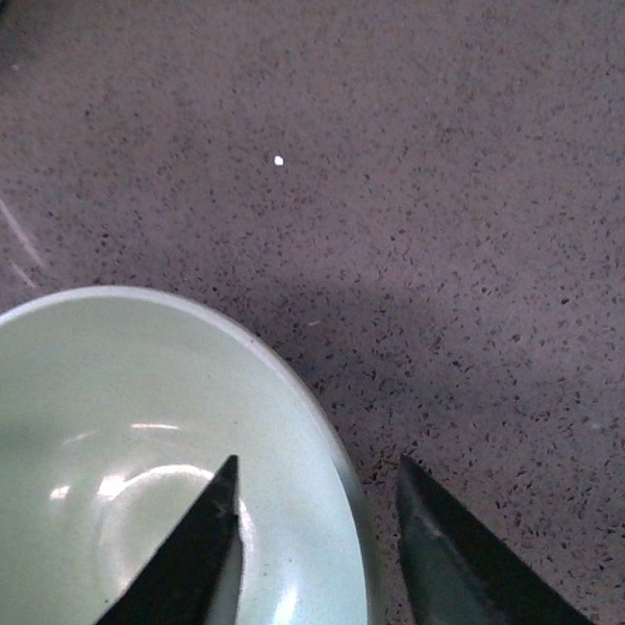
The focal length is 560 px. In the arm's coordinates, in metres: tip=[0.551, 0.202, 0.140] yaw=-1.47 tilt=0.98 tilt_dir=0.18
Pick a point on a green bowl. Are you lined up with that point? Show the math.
Green bowl: at (45, 456)
Where the gripper would land if lowered vertically: (309, 522)
Gap right in the picture ≈ -0.075 m
Gap up in the picture ≈ 0.016 m
Picture right, in the arm's axes = (cos(yaw), sin(yaw)) = (cos(-1.47), sin(-1.47)) = (0.101, -0.995)
Picture up, in the arm's axes = (-sin(yaw), cos(yaw)) = (0.995, 0.101)
Move = gap right × picture right + gap up × picture up = -0.075 × (0.101, -0.995) + 0.016 × (0.995, 0.101) = (0.008, 0.076) m
Target = tip + move = (0.551, 0.202) + (0.008, 0.076) = (0.559, 0.278) m
Distance to move = √(0.008² + 0.076²) = 0.076 m
Lined up (within 0.02 m)? 0.076 ≥ 0.02, so no
